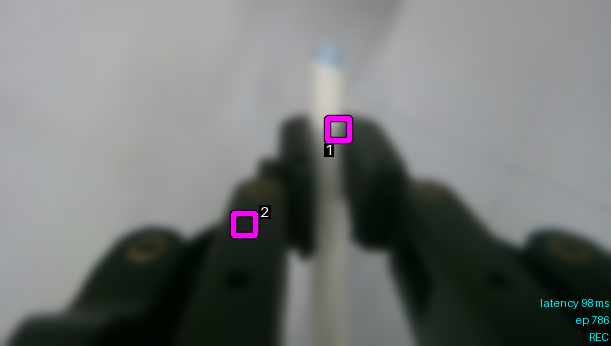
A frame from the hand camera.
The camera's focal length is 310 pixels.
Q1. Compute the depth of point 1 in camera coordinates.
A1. 3.8 inches

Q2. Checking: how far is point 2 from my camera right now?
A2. 2.7 inches

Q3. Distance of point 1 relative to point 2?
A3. 1.8 inches

